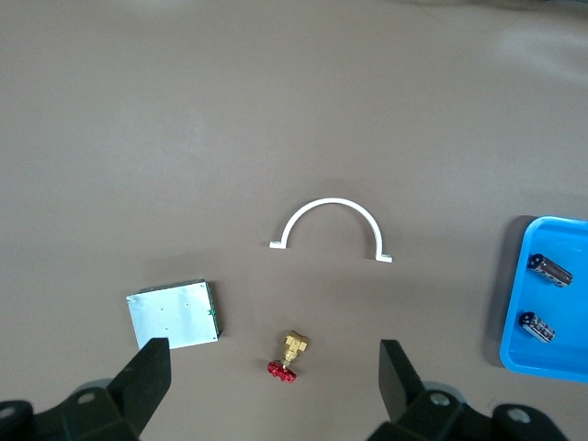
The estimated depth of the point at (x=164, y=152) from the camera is 58.1 centimeters.
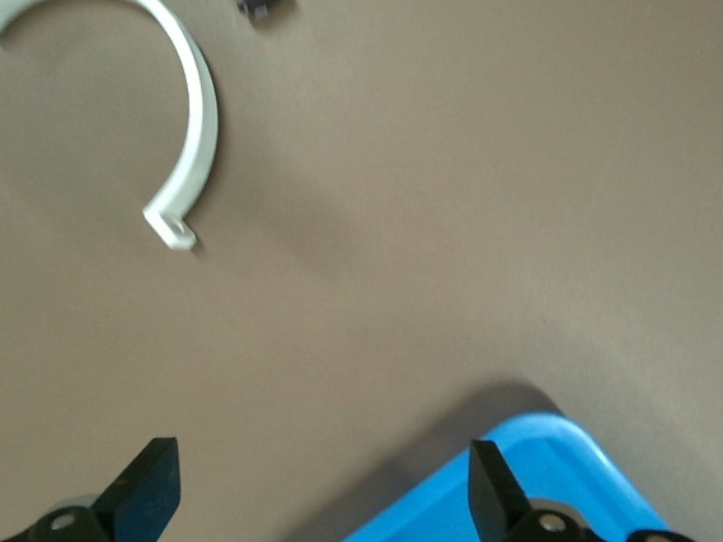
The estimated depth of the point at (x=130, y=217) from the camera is 30.9 centimeters.
